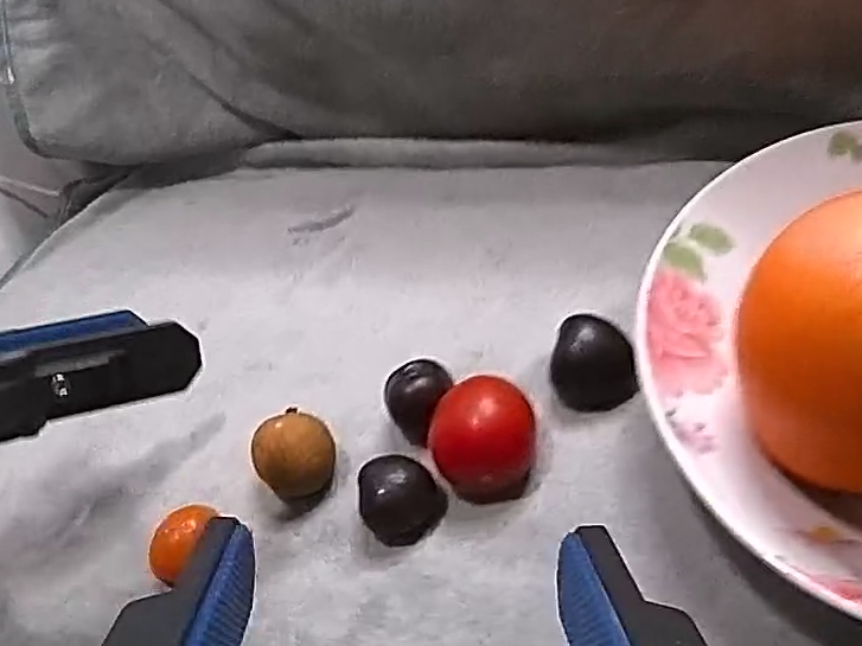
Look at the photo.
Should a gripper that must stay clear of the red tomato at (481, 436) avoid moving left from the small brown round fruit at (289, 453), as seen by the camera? no
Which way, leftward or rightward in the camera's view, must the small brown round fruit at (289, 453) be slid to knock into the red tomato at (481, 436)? rightward
